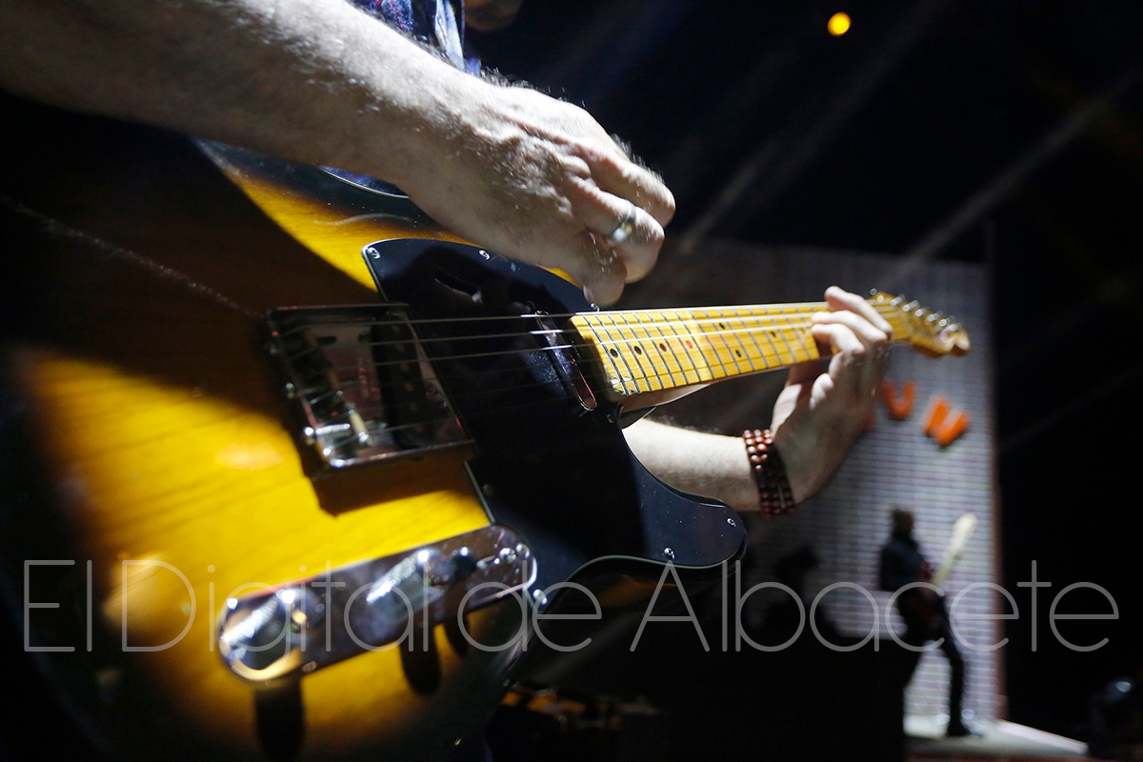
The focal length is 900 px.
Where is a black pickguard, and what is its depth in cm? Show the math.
Position in the image: (541, 417)
Edge pixels: (400, 239), (657, 574)
Size in pixels = √((657 − 400)² + (574 − 239)²) = 422 px
True size ≈ 21.1 cm
Depth = focal length × true size / size in pixels = 900 × 21.1 / 422 = 45.0 cm
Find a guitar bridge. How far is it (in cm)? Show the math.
Position in the image: (360, 384)
Edge pixels: (273, 310), (442, 448)
Size in pixels = √((442 − 273)² + (448 − 310)²) = 218 px
True size ≈ 9.2 cm
Depth = focal length × true size / size in pixels = 900 × 9.2 / 218 = 38.0 cm
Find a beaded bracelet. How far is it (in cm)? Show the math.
Position in the image: (768, 474)
Edge pixels: (754, 429), (781, 515)
Size in pixels = √((781 − 754)² + (515 − 429)²) = 90 px
True size ≈ 6.7 cm
Depth = focal length × true size / size in pixels = 900 × 6.7 / 90 = 67.0 cm
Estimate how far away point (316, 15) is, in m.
0.380
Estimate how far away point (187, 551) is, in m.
0.324
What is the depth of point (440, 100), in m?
0.416
